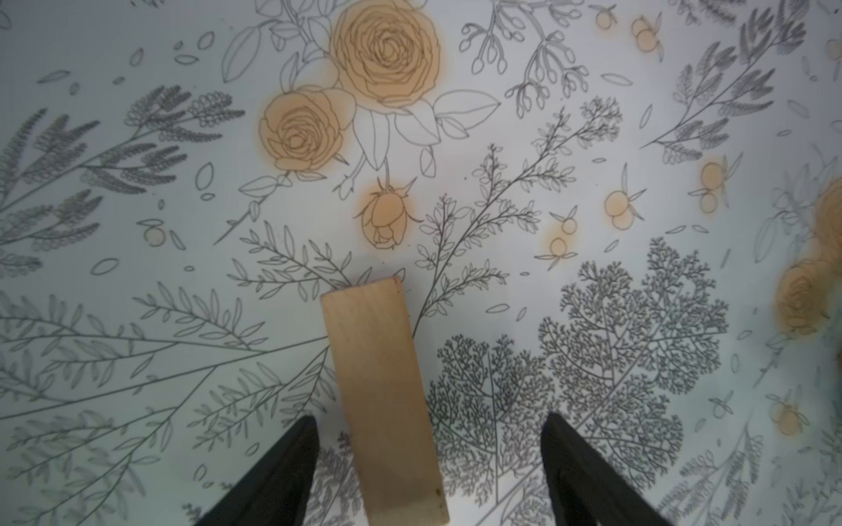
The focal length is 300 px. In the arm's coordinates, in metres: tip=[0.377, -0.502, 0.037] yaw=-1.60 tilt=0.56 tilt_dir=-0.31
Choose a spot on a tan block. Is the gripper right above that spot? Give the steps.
Tan block: at (385, 396)
Going straight down, the gripper lands at: (425, 428)
Error right in the picture: about -0.013 m
Error up in the picture: about 0.012 m
Picture right, in the arm's axes = (cos(yaw), sin(yaw)) = (cos(-1.60), sin(-1.60)) = (-0.029, -1.000)
Picture up, in the arm's axes = (-sin(yaw), cos(yaw)) = (1.000, -0.029)
Move = error right * picture right + error up * picture up = -0.013 * (-0.029, -1.000) + 0.012 * (1.000, -0.029) = (0.012, 0.013) m
New position = tip + move = (0.377, -0.502) + (0.012, 0.013) = (0.389, -0.489) m
Distance to move = sqrt(0.012^2 + 0.013^2) = 0.018 m
Lined up (within 0.02 m)? 0.018 < 0.02, so yes
